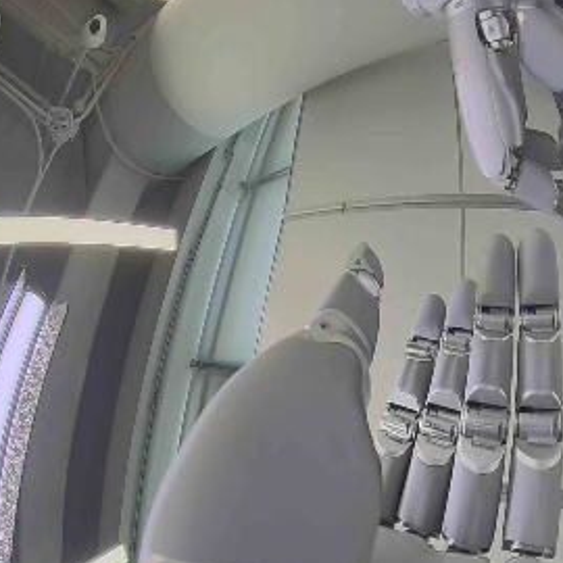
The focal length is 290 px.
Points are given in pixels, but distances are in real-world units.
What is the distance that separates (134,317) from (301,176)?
48.04 inches

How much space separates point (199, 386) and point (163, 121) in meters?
1.307

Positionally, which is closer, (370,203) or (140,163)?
(370,203)

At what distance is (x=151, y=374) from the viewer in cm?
153.0

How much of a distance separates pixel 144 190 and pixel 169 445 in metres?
1.338

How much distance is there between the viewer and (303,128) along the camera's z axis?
5.289ft

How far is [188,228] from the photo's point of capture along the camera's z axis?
70.80 inches

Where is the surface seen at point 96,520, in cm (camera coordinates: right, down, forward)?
(-120.2, 104.8, 129.4)

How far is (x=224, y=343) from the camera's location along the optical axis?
1832 mm

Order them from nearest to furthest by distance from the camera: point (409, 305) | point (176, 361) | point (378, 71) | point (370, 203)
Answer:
1. point (409, 305)
2. point (370, 203)
3. point (378, 71)
4. point (176, 361)

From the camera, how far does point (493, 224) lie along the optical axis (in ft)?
2.749

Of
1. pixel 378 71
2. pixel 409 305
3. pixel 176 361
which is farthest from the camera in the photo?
pixel 176 361

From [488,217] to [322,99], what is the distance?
114.8 cm

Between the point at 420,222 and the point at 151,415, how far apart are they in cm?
163.2

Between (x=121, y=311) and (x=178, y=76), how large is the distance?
1.110m

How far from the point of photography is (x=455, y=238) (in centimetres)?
90.7

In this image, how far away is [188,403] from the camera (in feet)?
5.866

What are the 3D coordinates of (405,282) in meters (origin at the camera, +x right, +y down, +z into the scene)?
(0.444, -0.009, 0.965)

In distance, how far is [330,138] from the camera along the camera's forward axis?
1.457 metres

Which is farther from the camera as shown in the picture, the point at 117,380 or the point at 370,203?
the point at 117,380

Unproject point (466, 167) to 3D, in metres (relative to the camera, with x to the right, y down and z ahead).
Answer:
(0.708, -0.407, 0.969)

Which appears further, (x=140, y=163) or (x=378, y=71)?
(x=140, y=163)

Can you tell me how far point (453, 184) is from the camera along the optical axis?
98.0 cm
